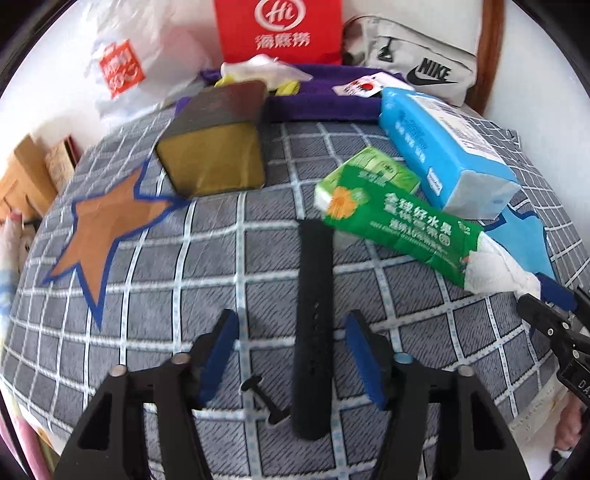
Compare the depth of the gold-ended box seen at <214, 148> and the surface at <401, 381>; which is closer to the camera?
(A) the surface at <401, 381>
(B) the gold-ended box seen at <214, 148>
(A)
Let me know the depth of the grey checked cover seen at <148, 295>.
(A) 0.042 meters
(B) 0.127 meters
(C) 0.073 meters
(B)
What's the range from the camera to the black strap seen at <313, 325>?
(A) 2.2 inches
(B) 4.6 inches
(B)
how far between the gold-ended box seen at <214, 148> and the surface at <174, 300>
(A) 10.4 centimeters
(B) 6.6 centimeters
(A)
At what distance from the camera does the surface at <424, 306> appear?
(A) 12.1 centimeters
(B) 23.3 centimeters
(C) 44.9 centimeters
(A)
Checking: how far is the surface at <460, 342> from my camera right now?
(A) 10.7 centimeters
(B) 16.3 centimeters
(A)
